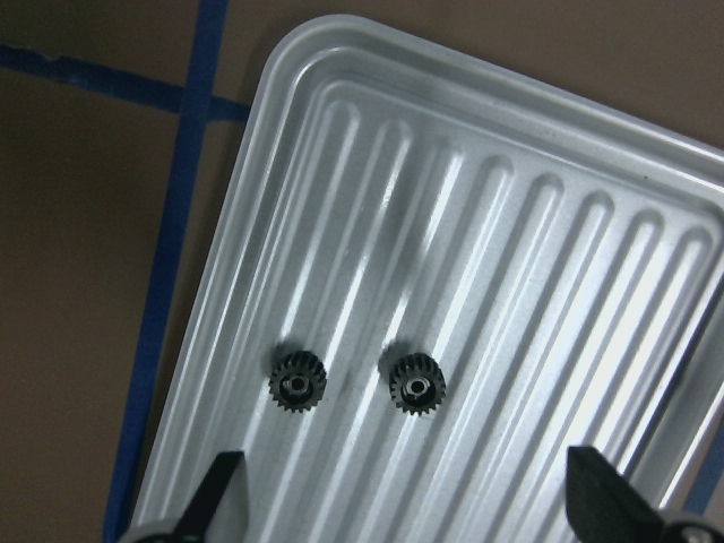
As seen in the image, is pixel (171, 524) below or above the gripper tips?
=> In the image, pixel (171, 524) is below the gripper tips.
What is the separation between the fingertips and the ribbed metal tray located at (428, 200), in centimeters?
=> 9.4 cm from the fingertips.
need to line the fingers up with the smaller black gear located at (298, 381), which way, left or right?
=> Looks like left.
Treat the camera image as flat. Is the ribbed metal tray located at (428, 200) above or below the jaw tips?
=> The ribbed metal tray located at (428, 200) appears above the jaw tips in the camera image.
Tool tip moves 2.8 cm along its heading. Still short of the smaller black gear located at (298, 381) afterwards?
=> yep
